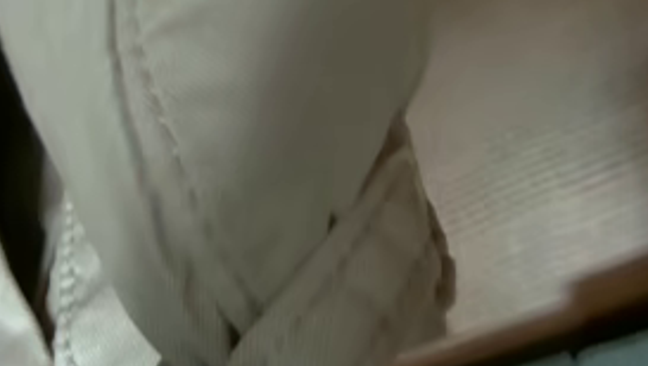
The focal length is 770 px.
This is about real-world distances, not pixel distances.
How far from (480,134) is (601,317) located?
0.289 feet

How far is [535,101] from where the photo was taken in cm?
31.3

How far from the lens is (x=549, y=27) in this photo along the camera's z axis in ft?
0.979

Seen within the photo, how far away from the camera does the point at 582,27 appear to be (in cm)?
29.6

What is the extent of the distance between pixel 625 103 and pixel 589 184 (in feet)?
0.120

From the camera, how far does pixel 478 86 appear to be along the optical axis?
31.4 cm

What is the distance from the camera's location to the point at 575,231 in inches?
13.15

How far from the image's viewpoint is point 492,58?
0.308m

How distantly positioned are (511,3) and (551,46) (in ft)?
0.075

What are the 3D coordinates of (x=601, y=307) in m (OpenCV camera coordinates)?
(0.110, 0.049, 0.329)

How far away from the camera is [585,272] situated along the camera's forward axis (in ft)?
1.069

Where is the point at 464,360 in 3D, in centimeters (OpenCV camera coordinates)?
(6.0, 7.6, 35.5)

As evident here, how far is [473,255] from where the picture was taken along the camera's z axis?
1.142 feet

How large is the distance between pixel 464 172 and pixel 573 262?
0.056 m
